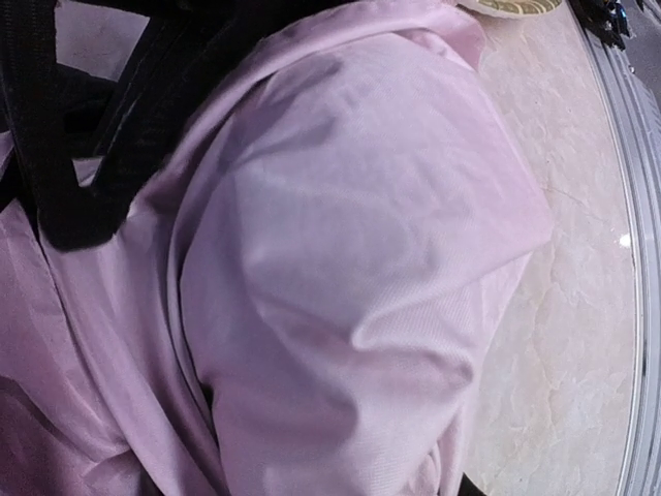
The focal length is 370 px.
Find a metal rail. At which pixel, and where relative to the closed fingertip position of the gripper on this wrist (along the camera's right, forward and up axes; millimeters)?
(646,207), offset (224, 98, 80)

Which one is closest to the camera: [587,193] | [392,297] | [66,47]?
[392,297]

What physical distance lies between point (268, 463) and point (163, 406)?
0.105 ft

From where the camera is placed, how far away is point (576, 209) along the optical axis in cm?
16.1

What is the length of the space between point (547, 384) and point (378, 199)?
130 mm

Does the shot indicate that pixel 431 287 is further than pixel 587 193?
No

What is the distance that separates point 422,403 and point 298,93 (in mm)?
65

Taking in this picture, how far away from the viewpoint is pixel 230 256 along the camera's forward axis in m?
0.070

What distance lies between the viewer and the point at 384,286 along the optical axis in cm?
6.3

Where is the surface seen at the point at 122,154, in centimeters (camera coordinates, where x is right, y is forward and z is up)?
(-4.3, 6.5, 1.9)

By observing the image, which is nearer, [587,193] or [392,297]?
[392,297]

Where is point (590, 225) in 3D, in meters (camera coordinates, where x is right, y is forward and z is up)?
(0.140, 0.163, 0.012)

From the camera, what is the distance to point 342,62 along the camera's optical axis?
71 millimetres

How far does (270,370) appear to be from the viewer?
0.065 meters

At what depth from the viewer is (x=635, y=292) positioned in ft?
0.554

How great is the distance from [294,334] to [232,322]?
1.4cm

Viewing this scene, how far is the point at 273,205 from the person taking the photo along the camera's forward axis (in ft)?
0.222

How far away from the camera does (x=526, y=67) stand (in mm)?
174
